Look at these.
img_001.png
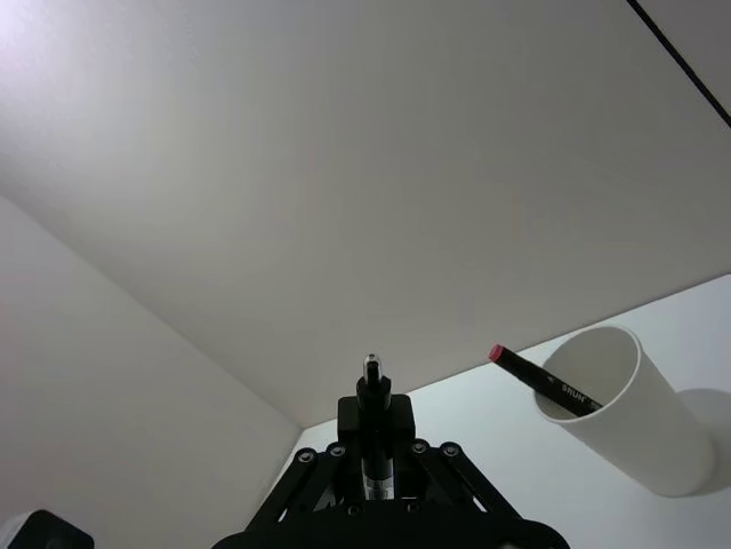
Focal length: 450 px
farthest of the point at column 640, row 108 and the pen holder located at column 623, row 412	The point at column 640, row 108.
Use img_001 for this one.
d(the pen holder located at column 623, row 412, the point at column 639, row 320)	0.238 meters.
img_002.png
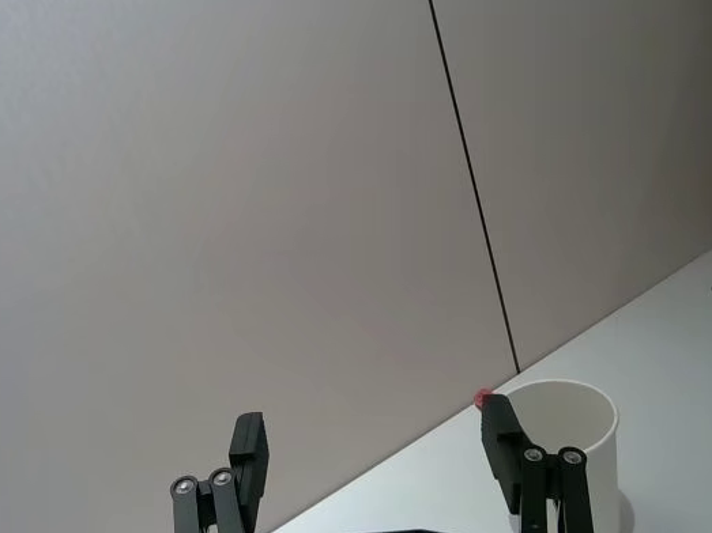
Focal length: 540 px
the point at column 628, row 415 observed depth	0.518 meters.
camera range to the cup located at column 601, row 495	0.368 meters.
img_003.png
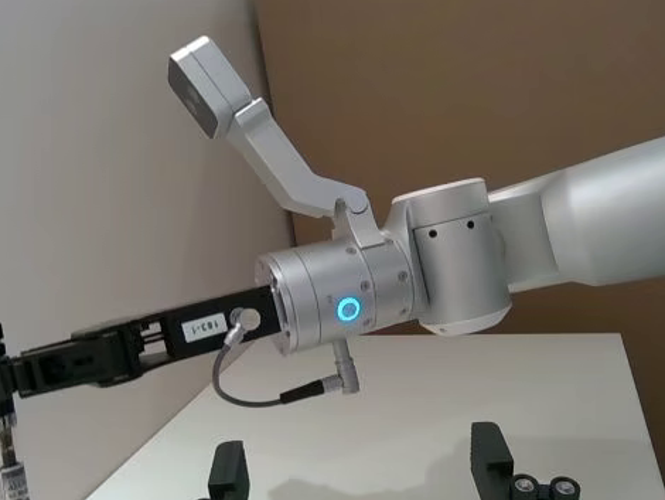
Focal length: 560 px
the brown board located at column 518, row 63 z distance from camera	0.726 meters.
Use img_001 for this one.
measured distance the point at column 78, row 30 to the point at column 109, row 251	0.441 meters.
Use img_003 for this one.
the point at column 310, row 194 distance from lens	0.308 meters.
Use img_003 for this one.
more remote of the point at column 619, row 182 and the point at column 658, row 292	The point at column 658, row 292.
